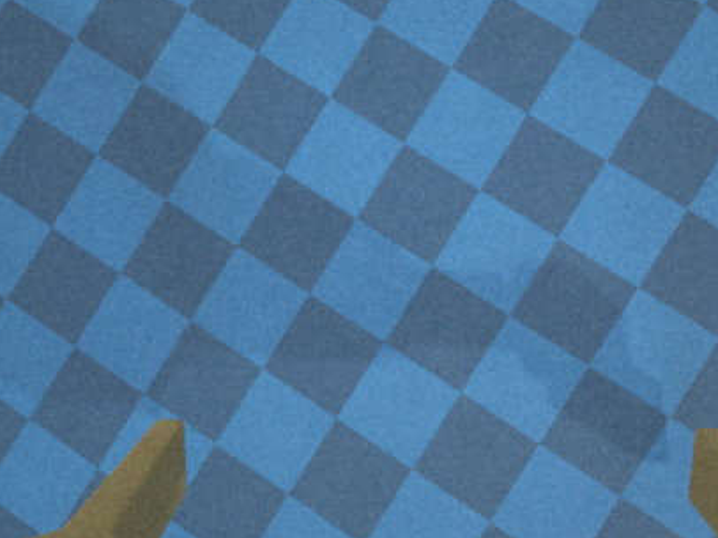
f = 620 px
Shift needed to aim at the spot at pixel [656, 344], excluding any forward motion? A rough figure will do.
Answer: right by 4 cm; up by 2 cm
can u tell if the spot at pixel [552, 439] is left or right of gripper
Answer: right
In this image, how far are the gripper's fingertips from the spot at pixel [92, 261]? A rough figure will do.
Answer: 8 cm
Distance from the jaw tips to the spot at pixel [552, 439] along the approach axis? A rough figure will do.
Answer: 1 cm
